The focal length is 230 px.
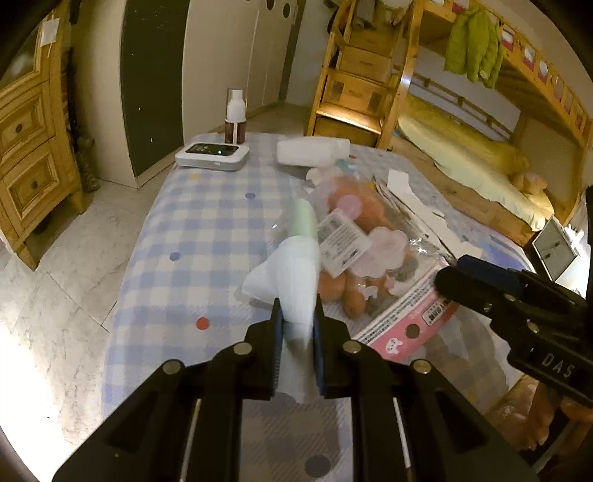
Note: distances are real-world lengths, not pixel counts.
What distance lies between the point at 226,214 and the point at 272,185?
0.073 metres

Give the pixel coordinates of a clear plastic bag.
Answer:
(374, 256)

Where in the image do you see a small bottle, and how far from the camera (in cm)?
(235, 122), 29.0 cm

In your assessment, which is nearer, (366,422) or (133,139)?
(366,422)

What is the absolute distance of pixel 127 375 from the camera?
0.100 metres

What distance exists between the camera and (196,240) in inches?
7.19

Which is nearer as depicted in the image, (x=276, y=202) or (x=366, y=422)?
(x=366, y=422)

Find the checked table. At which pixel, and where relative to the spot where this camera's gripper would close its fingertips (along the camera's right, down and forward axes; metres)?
(193,236), offset (-0.089, -0.047, 0.055)

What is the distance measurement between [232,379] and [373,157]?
0.423 m

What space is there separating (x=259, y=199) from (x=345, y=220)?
0.336 ft

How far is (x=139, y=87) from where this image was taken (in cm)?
57.8

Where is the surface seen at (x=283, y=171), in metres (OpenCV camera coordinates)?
(-0.015, -0.102, 0.283)

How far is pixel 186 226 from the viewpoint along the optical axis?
0.193 meters

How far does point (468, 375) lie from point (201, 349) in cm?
20.9

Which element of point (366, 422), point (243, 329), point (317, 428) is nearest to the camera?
point (366, 422)

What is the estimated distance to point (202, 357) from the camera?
0.397 ft

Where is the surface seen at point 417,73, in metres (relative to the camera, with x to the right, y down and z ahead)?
(1.337, -1.936, 1.654)

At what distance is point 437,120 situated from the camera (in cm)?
164.4

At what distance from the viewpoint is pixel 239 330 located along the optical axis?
138 mm

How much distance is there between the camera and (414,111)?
5.373ft
